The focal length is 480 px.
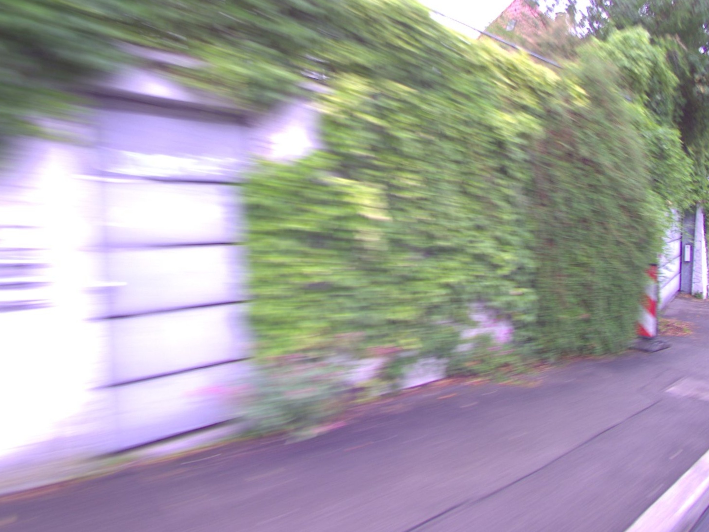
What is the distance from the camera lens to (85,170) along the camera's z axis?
2968 millimetres

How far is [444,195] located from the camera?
4.57 m

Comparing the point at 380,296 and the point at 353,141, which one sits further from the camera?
the point at 380,296

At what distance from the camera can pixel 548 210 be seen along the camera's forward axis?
5558 millimetres

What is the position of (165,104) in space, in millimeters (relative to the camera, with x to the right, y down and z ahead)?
(-1311, -1080, 3366)

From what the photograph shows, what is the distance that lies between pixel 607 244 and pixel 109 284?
538cm

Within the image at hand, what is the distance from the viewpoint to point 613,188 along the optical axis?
5.83m

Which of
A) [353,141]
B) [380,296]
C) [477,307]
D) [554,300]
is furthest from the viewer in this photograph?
[554,300]

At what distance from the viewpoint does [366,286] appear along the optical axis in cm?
411

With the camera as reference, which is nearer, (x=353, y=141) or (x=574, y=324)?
(x=353, y=141)

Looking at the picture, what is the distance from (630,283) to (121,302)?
5.84m

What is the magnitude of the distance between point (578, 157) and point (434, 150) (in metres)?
2.37

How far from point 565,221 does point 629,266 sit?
3.78 ft

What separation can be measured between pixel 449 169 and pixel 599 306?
2.93m

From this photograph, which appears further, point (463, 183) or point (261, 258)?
point (463, 183)

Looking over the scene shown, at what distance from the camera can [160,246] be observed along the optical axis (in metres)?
3.27

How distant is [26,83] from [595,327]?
614 centimetres

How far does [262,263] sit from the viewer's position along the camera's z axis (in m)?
3.61

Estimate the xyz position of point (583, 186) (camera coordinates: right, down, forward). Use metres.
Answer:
(2.78, -0.93, 5.72)

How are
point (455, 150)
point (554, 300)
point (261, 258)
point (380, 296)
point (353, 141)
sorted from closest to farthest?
point (261, 258)
point (353, 141)
point (380, 296)
point (455, 150)
point (554, 300)

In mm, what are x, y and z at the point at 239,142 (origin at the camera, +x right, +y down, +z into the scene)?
(-849, -879, 3562)

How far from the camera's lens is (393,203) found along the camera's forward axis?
4.33m

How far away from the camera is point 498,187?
17.0ft
